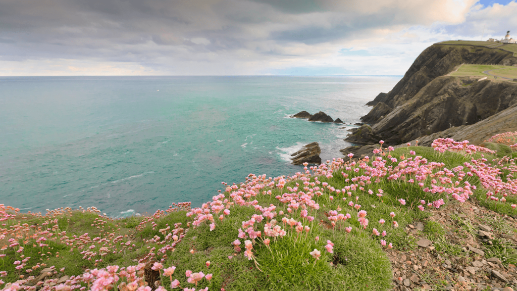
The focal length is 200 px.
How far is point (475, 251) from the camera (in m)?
4.715
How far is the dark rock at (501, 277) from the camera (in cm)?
403.9
